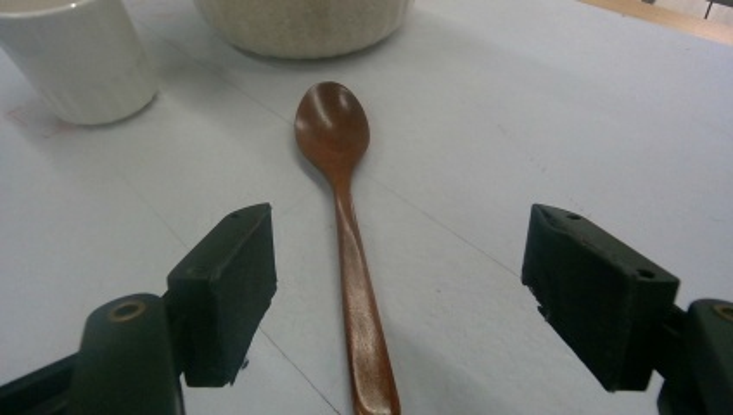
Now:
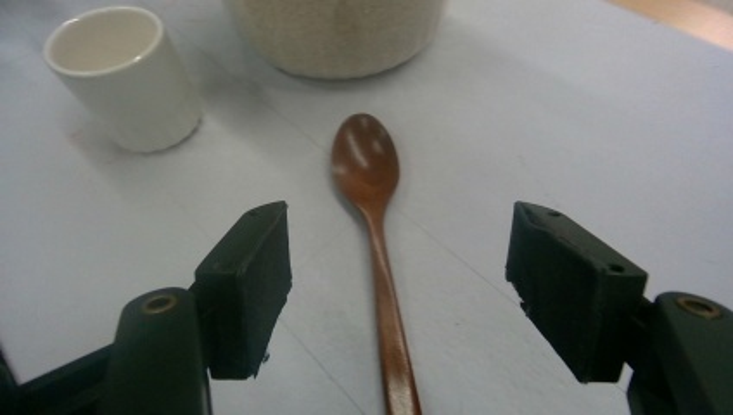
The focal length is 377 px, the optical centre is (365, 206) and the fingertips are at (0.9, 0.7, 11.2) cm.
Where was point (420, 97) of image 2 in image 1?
[392, 75]
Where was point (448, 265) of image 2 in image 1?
[426, 229]
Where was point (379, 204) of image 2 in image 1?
[345, 168]
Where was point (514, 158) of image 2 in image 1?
[494, 127]
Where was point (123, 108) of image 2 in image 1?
[60, 63]
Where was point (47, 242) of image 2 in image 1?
out of view
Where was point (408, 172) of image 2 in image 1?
[380, 141]
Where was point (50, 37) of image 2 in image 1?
out of view
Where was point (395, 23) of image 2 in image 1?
[364, 6]
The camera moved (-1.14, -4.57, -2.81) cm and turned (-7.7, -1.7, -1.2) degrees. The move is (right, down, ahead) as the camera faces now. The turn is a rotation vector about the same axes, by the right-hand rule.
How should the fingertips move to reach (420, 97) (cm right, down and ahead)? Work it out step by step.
Match in image 1: (392, 75)
Lens distortion: small
With the camera's turn undone = (392, 75) rotated by (7.7, 1.7, 1.2) degrees = (409, 15)
Parallax in y = 15 - 97 = -82 px
Pixels from centre = 15 - 206 = -191 px
Depth = (focal length * move down - pixels from centre * move ahead) / parallax = (377 * (-4.57) - (-191) * (-2.81)) / (-82) = (-1722.89 - 536.71) / (-82) = -2259.6 / (-82) = 27.6 cm
Right of the camera = (x - centre x) * depth / focal length = (420 - 365) * 27.6 / 377 = 4.0 cm
Down from the camera = (y - centre y) * depth / focal length = (97 - 206) * 27.6 / 377 = -8.0 cm
From the fingertips = (right, down, depth) - fingertips = (4.0, -8.0, 27.6) - (0.9, 0.7, 11.2) = (3.1, -8.7, 16.4) cm
Is that point where the fingertips would close? no
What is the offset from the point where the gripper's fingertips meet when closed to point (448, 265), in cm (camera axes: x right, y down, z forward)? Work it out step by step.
Match in image 1: (426, 229)
Lens distortion: small
With the camera's turn undone = (426, 229) rotated by (7.7, 1.7, 1.2) degrees = (438, 180)
Parallax in y = 180 - 265 = -85 px
Pixels from centre = 180 - 206 = -26 px
Depth = (focal length * move down - pixels from centre * move ahead) / parallax = (377 * (-4.57) - (-26) * (-2.81)) / (-85) = (-1722.89 - 73.06) / (-85) = -1795.95 / (-85) = 21.1 cm
Right of the camera = (x - centre x) * depth / focal length = (448 - 365) * 21.1 / 377 = 4.6 cm
Down from the camera = (y - centre y) * depth / focal length = (265 - 206) * 21.1 / 377 = 3.3 cm
From the fingertips = (right, down, depth) - fingertips = (4.6, 3.3, 21.1) - (0.9, 0.7, 11.2) = (3.7, 2.6, 9.9) cm
Is that point where the fingertips would close? no
